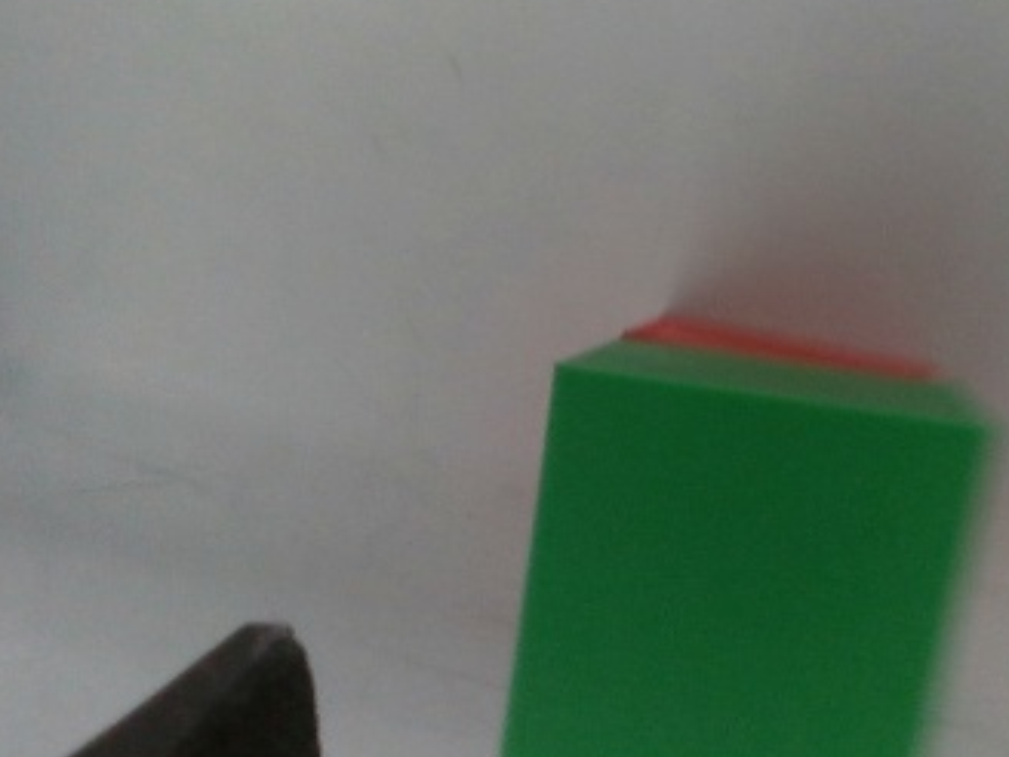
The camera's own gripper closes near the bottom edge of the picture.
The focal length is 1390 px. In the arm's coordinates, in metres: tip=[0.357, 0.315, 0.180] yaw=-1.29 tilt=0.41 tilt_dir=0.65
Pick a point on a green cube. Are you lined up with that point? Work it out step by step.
Green cube: pixel (758, 481)
Spot straight below the gripper: (781, 626)
Gap right in the picture ≈ -0.002 m
Gap up in the picture ≈ 0.018 m
Picture right, in the arm's axes = (cos(yaw), sin(yaw)) = (cos(-1.29), sin(-1.29)) = (0.277, -0.961)
Picture up, in the arm's axes = (-sin(yaw), cos(yaw)) = (0.961, 0.277)
Move = gap right * picture right + gap up * picture up = -0.002 * (0.277, -0.961) + 0.018 * (0.961, 0.277) = (0.017, 0.007) m
New position = tip + move = (0.357, 0.315) + (0.017, 0.007) = (0.374, 0.322) m
Distance to move = sqrt(0.017^2 + 0.007^2) = 0.018 m
Lined up (within 0.02 m)? 0.018 < 0.02, so yes
